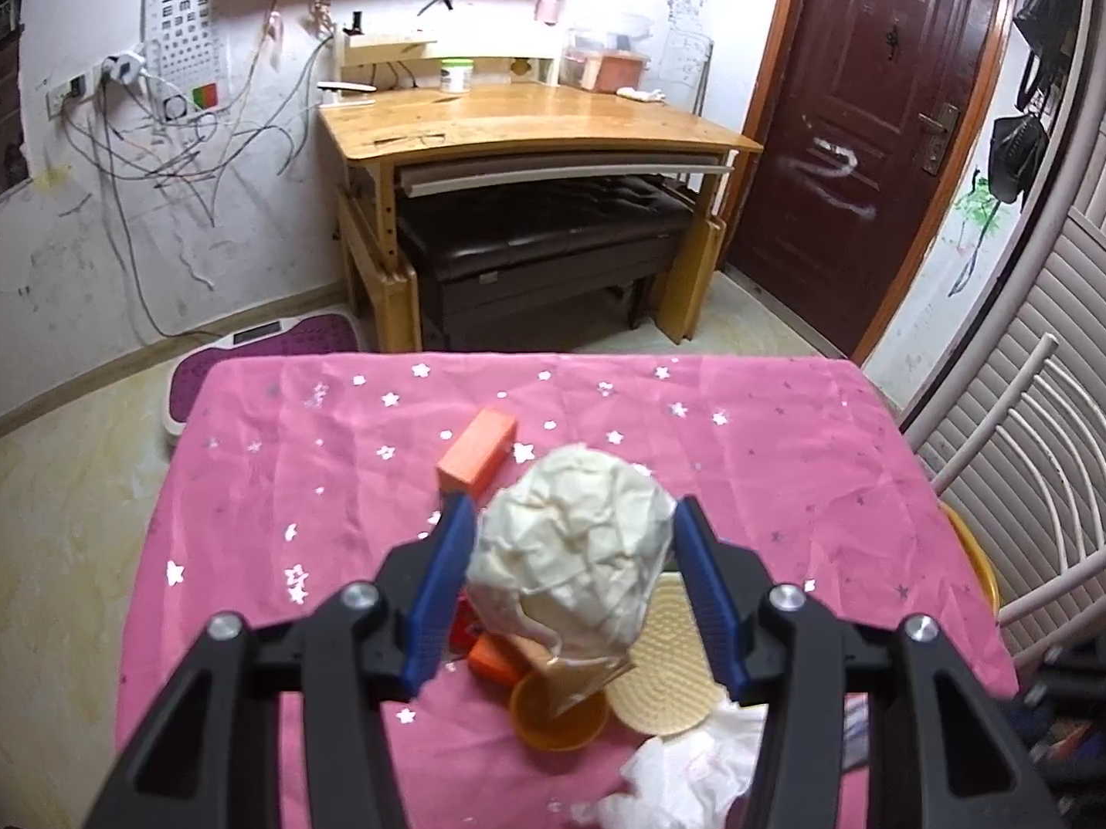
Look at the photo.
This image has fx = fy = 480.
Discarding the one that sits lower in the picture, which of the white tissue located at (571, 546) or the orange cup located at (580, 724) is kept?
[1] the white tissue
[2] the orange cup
1
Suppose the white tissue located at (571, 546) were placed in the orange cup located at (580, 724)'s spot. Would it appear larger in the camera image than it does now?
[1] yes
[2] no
2
